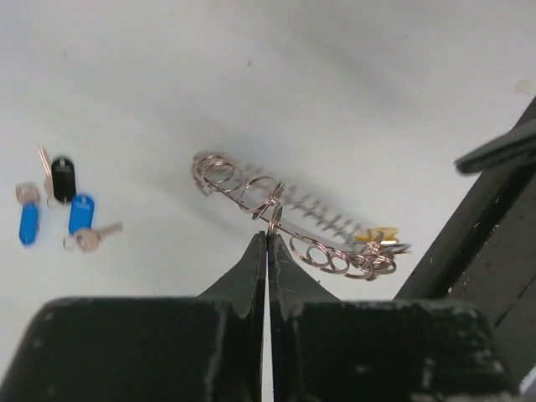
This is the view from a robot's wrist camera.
If this photo were cropped to just its right half, would most of the yellow-tagged key at [371, 234] survive the crop? Answer in JSON. -> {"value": "yes"}
If the black-tagged key at [64, 182] slides left in the image, does the sideways gap between it and the yellow-tagged key at [371, 234] get smaller? Answer in JSON. -> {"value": "no"}
